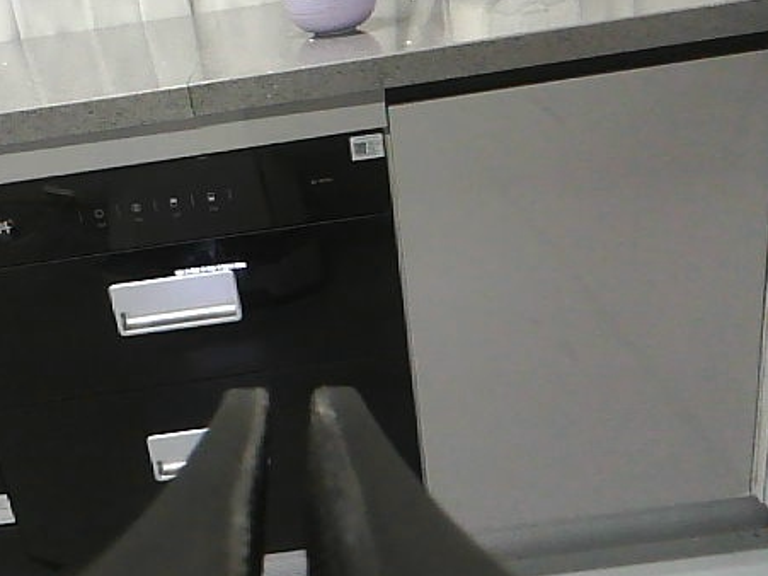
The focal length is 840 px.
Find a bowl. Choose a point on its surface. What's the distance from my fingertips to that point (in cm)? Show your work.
Where the fingertips would meet: at (291, 449), depth ≈ 12.0 cm
Bowl: at (329, 9), depth ≈ 108.1 cm
Ahead = object depth - fingertip depth = 108.1 - 12.0 = 96.1 cm
Right of the fingertips ≈ 5.0 cm
Down from the fingertips ≈ -32.4 cm
Distance = sqrt(ahead^2 + right^2 + down^2) = sqrt(96.1^2 + 5.0^2 + (-32.4)^2) = 101.5 cm
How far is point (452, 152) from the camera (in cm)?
101.9
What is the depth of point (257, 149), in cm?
102.0
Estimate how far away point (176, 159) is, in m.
1.023
